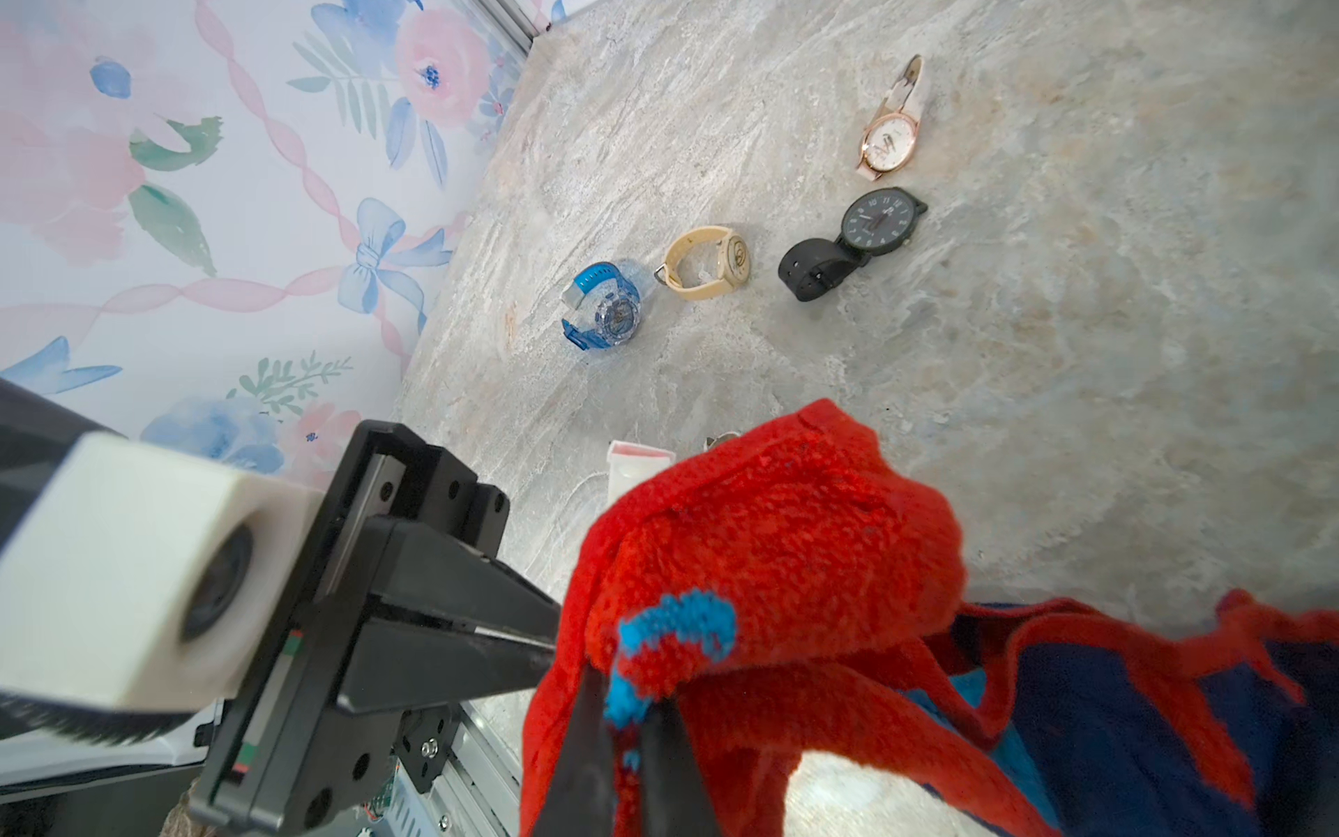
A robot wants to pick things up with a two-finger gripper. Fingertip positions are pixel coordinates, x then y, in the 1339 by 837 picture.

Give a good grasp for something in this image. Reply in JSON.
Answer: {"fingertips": [[570, 353], [632, 264]]}

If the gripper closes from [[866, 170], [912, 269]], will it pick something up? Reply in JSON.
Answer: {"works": false, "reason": "blocked"}

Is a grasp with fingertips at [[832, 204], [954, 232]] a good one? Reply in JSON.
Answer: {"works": true}

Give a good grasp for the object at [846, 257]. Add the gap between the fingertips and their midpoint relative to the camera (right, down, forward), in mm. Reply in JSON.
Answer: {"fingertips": [[812, 234], [834, 329]], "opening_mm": 68, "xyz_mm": [113, -80, 290]}

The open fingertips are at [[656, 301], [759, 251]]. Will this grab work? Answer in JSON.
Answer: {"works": true}

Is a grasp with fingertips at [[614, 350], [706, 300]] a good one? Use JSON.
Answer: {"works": false, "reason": "finger_hits_object"}

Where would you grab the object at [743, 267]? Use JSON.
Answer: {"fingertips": [[679, 314], [732, 222]]}

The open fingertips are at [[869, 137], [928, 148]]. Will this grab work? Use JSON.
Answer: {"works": true}

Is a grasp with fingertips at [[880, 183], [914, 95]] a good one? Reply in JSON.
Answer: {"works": false, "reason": "finger_hits_object"}

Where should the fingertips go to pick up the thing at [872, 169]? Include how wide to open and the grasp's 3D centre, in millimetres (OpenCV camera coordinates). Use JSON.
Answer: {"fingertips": [[833, 176], [960, 84]], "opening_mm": 77, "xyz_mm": [158, -166, 292]}

